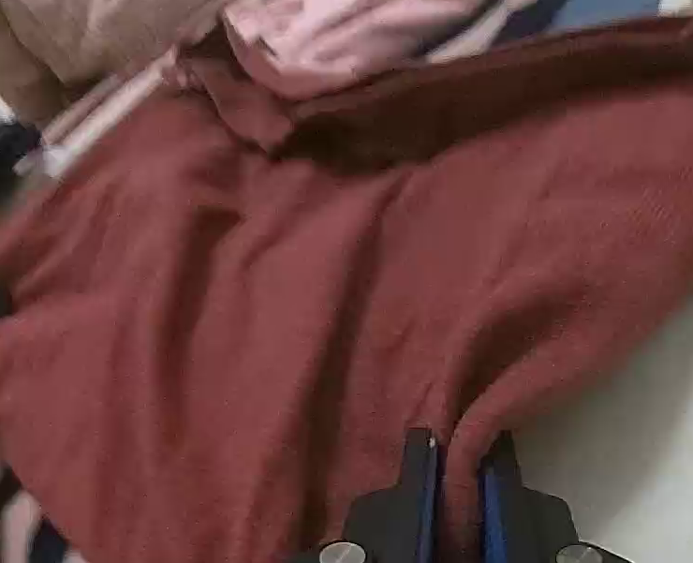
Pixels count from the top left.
<question>Guess how far the spot at pixel [392, 136] is from the lens. [centimetres] No need to be exact. Reply in plain English.</question>
<answer>Its depth is about 22 cm.</answer>
<question>Guess how far the spot at pixel [584, 38] is from the lens. [centimetres] No need to be exact. Reply in plain English.</question>
<answer>Its depth is about 18 cm.</answer>
<question>Guess how far the spot at pixel [170, 522] is from the lens. [centimetres] No need to be exact. Reply in plain English.</question>
<answer>Its depth is about 15 cm.</answer>
<question>Guess how far the spot at pixel [334, 2] is from the lens. [centimetres] No need to be exact. Reply in plain English.</question>
<answer>Its depth is about 39 cm.</answer>
<question>Guess how far the spot at pixel [79, 38] is from the lens. [centimetres] No need to be exact. Reply in plain English.</question>
<answer>Its depth is about 72 cm.</answer>
<question>Guess how far the spot at pixel [106, 24] is from the lens. [centimetres] No need to be exact. Reply in plain English.</question>
<answer>Its depth is about 73 cm.</answer>
